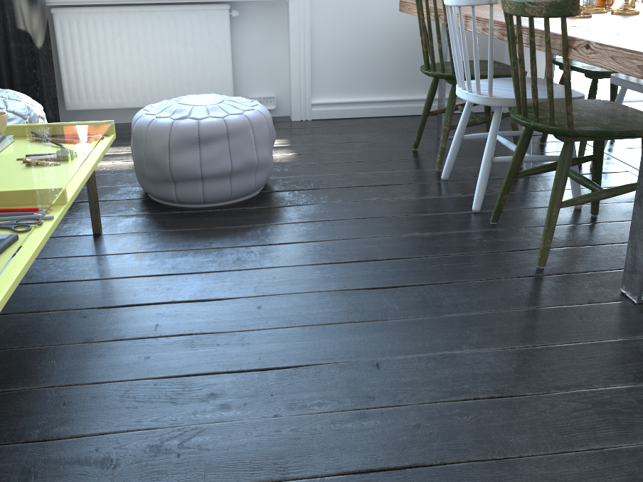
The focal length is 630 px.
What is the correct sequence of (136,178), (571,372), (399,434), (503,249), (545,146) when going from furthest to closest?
1. (545,146)
2. (136,178)
3. (503,249)
4. (571,372)
5. (399,434)

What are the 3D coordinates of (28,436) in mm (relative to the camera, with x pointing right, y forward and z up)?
(-606, 1342, -401)

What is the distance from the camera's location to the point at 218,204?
2514 millimetres

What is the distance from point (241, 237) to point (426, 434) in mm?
1098

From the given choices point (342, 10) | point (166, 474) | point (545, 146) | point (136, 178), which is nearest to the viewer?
point (166, 474)

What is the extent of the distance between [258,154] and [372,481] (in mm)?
1522

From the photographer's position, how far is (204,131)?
92.4 inches

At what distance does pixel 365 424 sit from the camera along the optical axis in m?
1.37

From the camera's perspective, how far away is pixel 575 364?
1558 mm

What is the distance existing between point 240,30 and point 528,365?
278cm

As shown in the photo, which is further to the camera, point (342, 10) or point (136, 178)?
point (342, 10)

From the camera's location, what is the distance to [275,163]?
3004 mm

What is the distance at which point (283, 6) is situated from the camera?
362cm

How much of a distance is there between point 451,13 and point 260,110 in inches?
33.4

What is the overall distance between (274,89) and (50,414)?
2.77m

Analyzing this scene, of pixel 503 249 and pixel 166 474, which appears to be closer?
pixel 166 474

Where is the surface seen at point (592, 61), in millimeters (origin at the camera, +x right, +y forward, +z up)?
(713, 1618, 471)

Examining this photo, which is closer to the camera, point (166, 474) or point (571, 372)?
point (166, 474)

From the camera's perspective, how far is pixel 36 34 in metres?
3.24

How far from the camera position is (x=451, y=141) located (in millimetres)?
3343

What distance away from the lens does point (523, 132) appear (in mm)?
2142

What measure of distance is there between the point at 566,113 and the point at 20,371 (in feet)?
5.36

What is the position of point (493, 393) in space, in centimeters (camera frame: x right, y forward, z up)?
(38, 146, -34)
